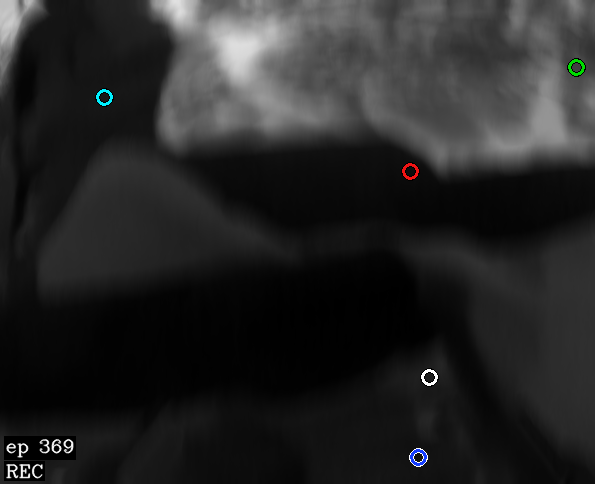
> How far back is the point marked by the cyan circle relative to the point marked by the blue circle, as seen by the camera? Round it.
7 inches.
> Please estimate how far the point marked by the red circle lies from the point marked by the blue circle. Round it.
6 inches.
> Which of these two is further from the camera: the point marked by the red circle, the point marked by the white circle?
The point marked by the red circle.
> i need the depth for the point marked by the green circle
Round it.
11 inches.
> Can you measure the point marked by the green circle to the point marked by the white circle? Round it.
14 inches.
